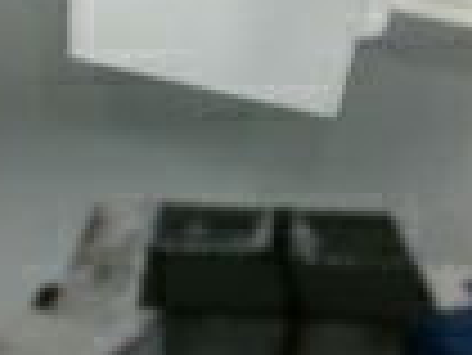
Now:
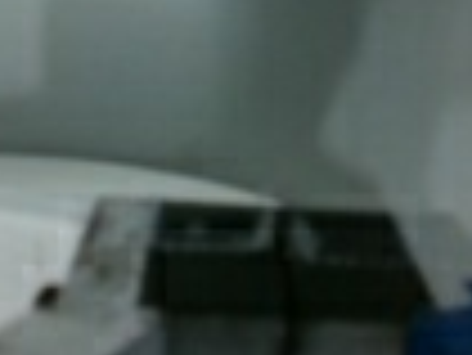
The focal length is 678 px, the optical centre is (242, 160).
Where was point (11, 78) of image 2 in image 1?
out of view
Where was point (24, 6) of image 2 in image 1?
out of view
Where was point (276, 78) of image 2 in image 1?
out of view
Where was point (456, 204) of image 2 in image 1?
out of view
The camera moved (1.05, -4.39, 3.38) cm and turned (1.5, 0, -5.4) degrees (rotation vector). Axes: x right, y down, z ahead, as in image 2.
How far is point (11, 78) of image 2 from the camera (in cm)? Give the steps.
Match in image 1: out of view, so can't triangulate
Estimated depth ≈ 7.8 cm
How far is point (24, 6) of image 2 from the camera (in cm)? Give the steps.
Match in image 1: out of view, so can't triangulate
Estimated depth ≈ 7.5 cm
